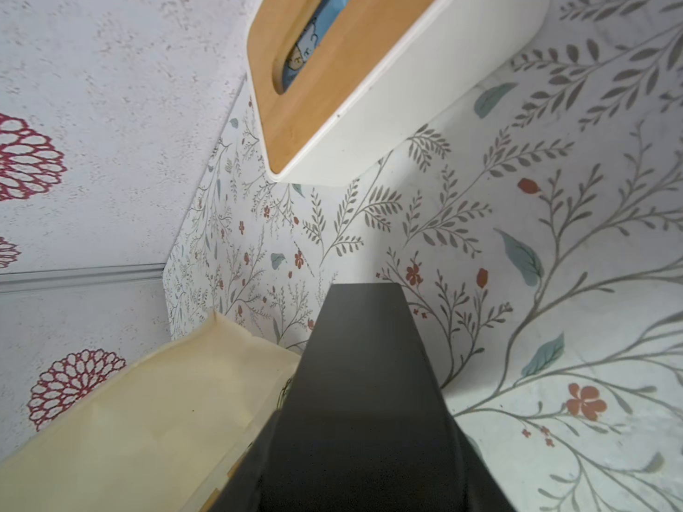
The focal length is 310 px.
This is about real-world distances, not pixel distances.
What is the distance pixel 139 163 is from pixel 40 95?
146mm

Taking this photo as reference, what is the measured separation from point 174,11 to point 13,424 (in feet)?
2.504

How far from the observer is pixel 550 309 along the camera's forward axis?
0.473 feet

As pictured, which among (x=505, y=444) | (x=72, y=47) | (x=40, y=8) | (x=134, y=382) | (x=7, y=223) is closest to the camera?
(x=505, y=444)

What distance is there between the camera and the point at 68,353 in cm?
72.3

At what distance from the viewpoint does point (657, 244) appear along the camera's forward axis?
11.4cm

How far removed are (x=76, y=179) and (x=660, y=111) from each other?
684mm

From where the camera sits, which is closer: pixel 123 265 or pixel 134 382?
pixel 134 382

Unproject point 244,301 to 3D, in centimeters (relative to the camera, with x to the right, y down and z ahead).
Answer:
(-12.8, 5.7, 42.8)

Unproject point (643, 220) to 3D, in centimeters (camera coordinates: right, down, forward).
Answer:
(12.1, -1.3, 11.6)

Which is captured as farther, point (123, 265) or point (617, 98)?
point (123, 265)

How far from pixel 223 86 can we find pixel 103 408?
15.08 inches

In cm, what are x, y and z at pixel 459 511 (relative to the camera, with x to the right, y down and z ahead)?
(2.5, 4.9, 6.3)

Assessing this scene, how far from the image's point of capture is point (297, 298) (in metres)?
0.325

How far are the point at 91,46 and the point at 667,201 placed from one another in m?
0.512

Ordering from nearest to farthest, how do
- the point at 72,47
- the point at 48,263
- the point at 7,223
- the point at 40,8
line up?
the point at 40,8 < the point at 72,47 < the point at 7,223 < the point at 48,263

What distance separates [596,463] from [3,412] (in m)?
0.929

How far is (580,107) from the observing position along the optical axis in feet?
0.427

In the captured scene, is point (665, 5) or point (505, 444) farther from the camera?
point (505, 444)

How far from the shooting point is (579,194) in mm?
132

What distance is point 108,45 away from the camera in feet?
1.199

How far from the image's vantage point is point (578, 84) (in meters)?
0.130

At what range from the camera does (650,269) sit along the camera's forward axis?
116 millimetres
